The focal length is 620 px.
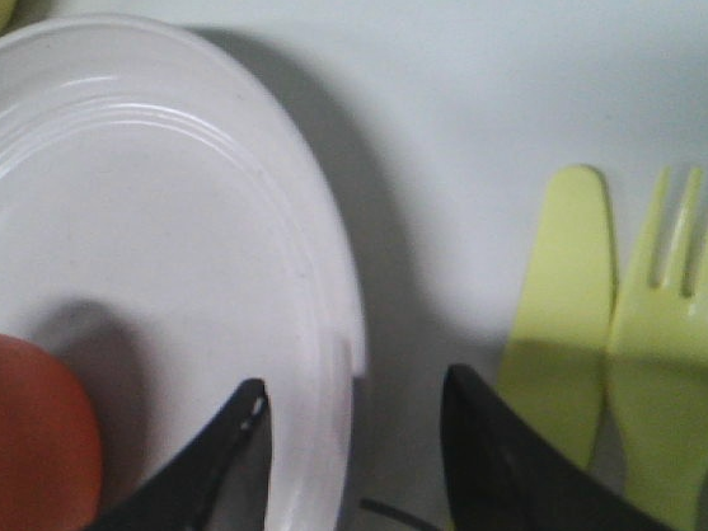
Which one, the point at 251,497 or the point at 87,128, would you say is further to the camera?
the point at 87,128

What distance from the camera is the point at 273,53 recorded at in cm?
17.4

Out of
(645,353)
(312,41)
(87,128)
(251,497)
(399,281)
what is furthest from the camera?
(87,128)

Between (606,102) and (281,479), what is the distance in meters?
0.11

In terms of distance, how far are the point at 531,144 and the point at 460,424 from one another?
71 mm

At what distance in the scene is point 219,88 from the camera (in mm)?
175

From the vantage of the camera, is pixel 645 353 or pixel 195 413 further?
pixel 195 413

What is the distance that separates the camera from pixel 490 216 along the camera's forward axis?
143 millimetres

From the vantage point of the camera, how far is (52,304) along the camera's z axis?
0.625 ft

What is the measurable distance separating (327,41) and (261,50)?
0.068 feet

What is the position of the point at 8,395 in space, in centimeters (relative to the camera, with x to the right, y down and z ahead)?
(-7.7, 2.9, 14.1)

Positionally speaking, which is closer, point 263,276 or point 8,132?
point 263,276

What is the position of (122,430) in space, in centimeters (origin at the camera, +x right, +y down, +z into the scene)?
(-6.3, 4.5, 17.3)

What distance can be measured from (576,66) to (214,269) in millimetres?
104

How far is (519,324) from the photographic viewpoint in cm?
13.3

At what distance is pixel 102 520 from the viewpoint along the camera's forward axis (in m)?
0.07

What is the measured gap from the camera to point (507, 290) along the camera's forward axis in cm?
13.8

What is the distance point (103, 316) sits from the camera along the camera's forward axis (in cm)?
18.2

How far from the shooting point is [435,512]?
0.14 meters

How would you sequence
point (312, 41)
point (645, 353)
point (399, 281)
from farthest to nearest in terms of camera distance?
1. point (312, 41)
2. point (399, 281)
3. point (645, 353)

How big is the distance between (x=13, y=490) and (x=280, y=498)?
0.06m

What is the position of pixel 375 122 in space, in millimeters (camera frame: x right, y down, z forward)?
(5, -36, 158)

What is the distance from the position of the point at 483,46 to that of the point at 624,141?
0.04m
